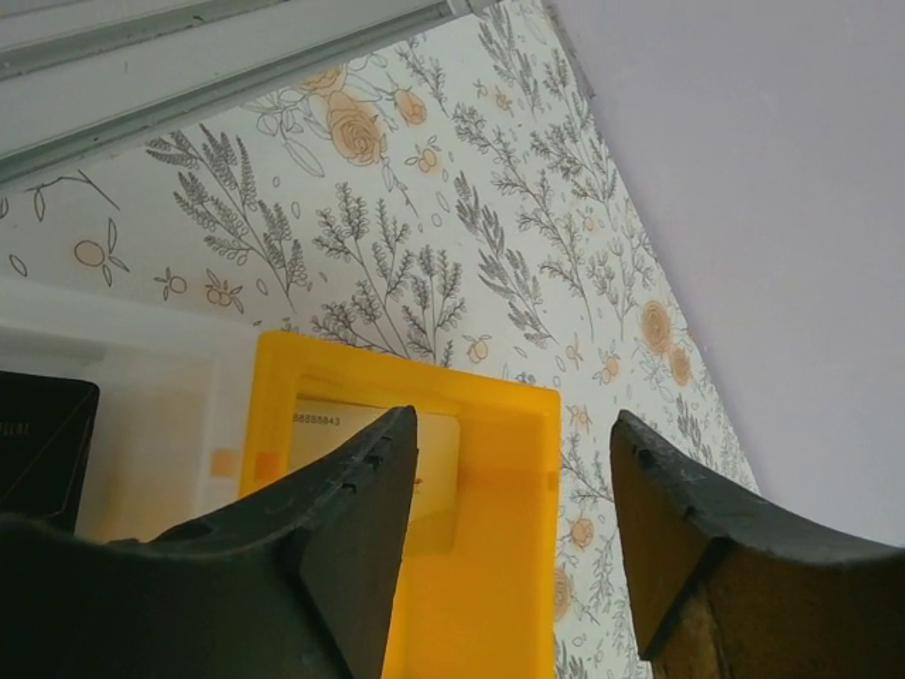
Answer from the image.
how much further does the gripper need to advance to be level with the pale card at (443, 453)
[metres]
0.043

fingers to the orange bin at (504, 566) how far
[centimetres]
10.2

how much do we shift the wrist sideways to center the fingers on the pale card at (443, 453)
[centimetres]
2.8 to the left

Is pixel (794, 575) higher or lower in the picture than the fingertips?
lower

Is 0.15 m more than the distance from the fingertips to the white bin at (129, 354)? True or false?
true

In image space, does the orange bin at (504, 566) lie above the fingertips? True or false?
false

